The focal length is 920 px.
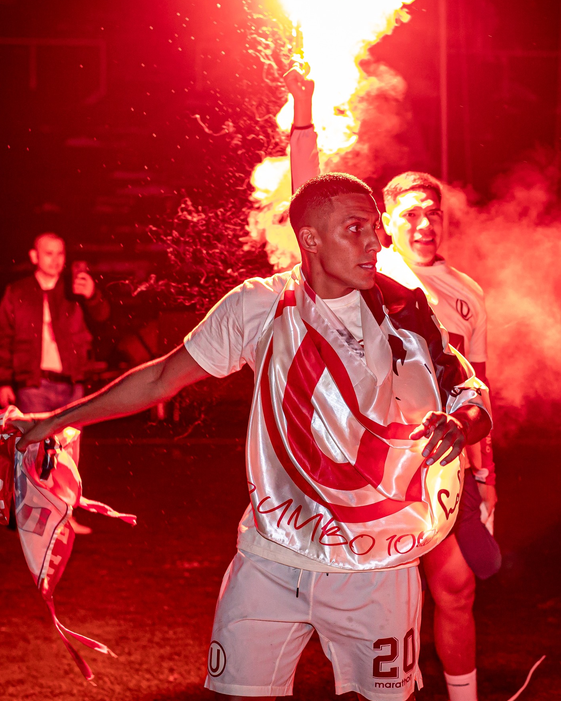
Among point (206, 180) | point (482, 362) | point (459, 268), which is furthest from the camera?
point (206, 180)

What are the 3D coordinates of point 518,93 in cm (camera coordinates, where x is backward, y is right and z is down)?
(-1724, 448, -484)

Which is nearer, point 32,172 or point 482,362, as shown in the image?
point 482,362

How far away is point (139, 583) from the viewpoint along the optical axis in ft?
20.0

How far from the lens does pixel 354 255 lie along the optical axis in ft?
9.52

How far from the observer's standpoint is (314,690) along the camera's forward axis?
4.45 meters

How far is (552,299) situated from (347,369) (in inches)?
168

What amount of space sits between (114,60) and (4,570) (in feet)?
39.7

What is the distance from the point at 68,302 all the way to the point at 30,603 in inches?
91.6

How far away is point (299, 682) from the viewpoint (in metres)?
4.55

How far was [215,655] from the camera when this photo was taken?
9.27 feet

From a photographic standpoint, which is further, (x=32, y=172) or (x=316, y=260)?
(x=32, y=172)

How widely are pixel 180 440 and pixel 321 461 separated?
357 inches

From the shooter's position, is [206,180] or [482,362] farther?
[206,180]

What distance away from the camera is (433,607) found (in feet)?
19.1

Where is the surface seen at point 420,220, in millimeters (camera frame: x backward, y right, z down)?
(-4149, 632, -586)

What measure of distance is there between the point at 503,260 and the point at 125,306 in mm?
9992

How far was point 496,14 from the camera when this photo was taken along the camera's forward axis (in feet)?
57.9

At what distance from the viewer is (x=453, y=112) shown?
1737 centimetres

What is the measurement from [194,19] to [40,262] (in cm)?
1030

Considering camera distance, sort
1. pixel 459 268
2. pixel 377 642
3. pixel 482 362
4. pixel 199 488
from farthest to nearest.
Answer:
pixel 199 488, pixel 459 268, pixel 482 362, pixel 377 642

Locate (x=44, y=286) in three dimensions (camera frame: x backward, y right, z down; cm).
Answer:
(-699, -179, -48)

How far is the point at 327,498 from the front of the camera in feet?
9.19
